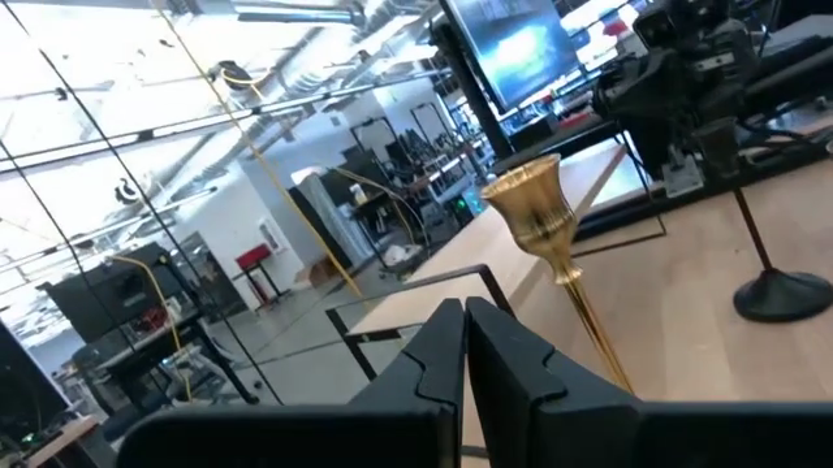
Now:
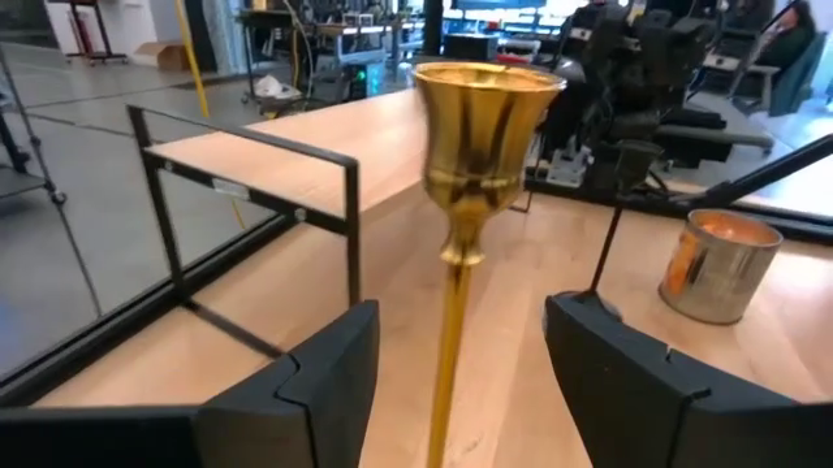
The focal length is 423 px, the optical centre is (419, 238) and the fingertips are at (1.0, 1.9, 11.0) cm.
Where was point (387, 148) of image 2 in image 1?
[506, 245]
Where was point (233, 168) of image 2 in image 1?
[408, 315]
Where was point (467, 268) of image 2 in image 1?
[573, 283]
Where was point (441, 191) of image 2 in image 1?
[531, 246]
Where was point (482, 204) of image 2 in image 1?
[559, 240]
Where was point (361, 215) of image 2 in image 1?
[509, 301]
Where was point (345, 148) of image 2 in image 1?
[476, 260]
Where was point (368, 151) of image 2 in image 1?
[494, 253]
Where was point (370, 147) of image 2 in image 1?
[493, 250]
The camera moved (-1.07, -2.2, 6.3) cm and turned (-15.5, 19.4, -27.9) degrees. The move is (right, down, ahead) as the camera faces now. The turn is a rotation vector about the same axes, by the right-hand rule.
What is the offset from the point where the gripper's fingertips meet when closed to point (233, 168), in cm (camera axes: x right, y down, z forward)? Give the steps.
In image 1: (408, 315)
Lens distortion: small, but the parallax is too slight for a reliable depth
Depth ≈ 28.5 cm
Right of the camera = (x - centre x) * depth / focal length = (233 - 419) * 28.5 / 423 = -12.5 cm
Down from the camera = (y - centre y) * depth / focal length = (168 - 238) * 28.5 / 423 = -4.7 cm
From the fingertips = (right, down, depth) - fingertips = (-12.5, -4.7, 28.5) - (1.0, 1.9, 11.0) = (-13.5, -6.6, 17.5) cm
Is that point where the fingertips would close? no
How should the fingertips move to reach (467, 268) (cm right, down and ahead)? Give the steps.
In image 1: (573, 283)
Lens distortion: small
Without the rotation = (573, 283) rotated by (15.5, -19.4, 27.9) degrees = (418, 201)
Disparity in y = 201 - 268 = -67 px
Pixels from centre = 201 - 238 = -37 px
Depth = (focal length * move down - pixels from centre * move ahead) / disparity = (423 * (-2.2) - (-37) * 6.3) / (-67) = (-930.6 - (-233.1)) / (-67) = -697.5 / (-67) = 10.4 cm
Right of the camera = (x - centre x) * depth / focal length = (467 - 419) * 10.4 / 423 = 1.2 cm
Down from the camera = (y - centre y) * depth / focal length = (268 - 238) * 10.4 / 423 = 0.7 cm
From the fingertips = (right, down, depth) - fingertips = (1.2, 0.7, 10.4) - (1.0, 1.9, 11.0) = (0.2, -1.2, -0.6) cm
Is that point where the fingertips would close? maybe
